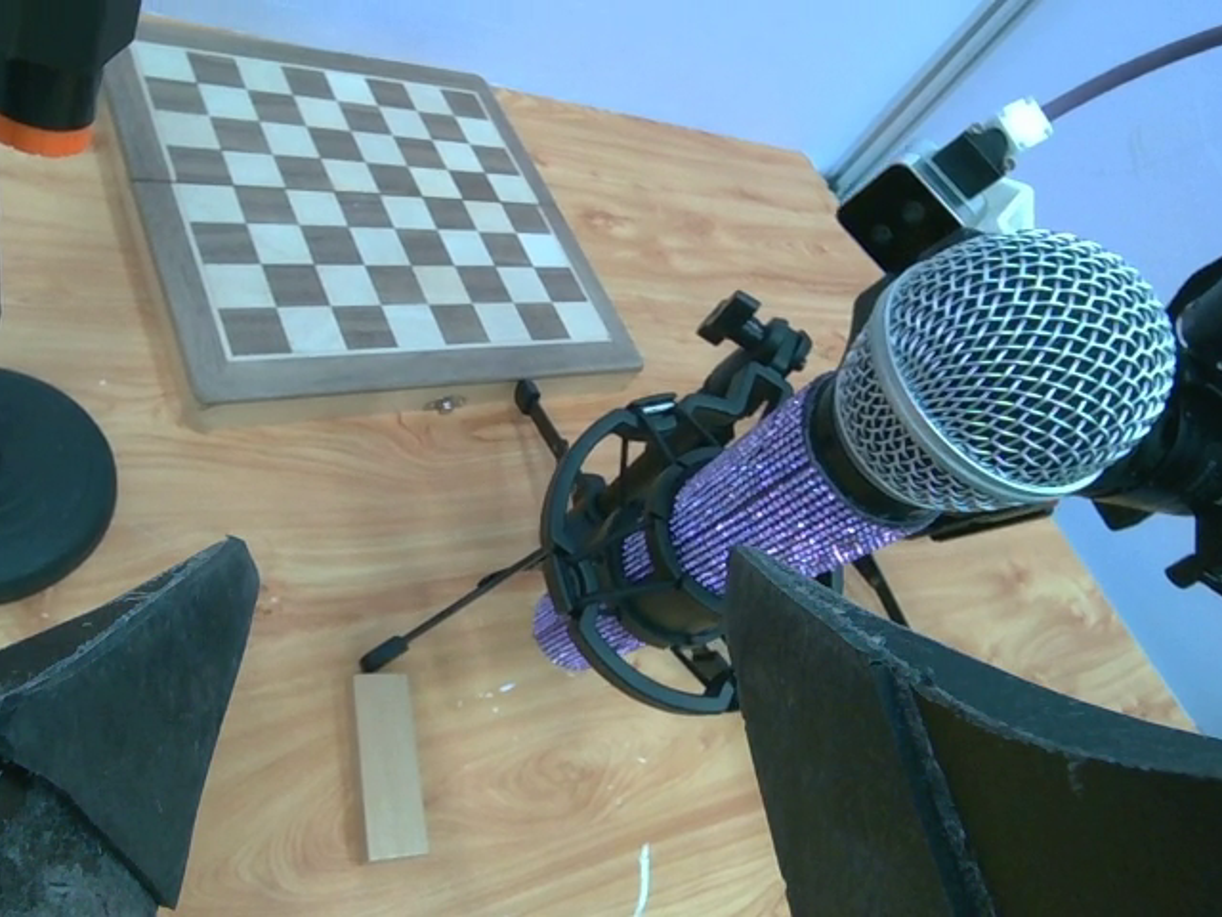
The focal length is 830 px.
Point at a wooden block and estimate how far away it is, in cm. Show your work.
Position in the image: (384, 717)
Endpoints: (382, 674), (398, 857)
Size in pixels = sqrt((398 - 382)^2 + (857 - 674)^2) = 184 px
Physical size: about 7.4 cm
Depth = focal length * physical size / size in pixels = 830 * 7.4 / 184 = 33.4 cm
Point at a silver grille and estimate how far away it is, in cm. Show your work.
Position in the image: (1009, 363)
Endpoints: (987, 235), (1022, 502)
Size in pixels = sqrt((1022 - 987)^2 + (502 - 235)^2) = 269 px
Physical size: about 5.5 cm
Depth = focal length * physical size / size in pixels = 830 * 5.5 / 269 = 17.0 cm
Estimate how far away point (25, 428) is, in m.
0.35
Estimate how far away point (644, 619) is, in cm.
27.8
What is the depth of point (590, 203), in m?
0.67
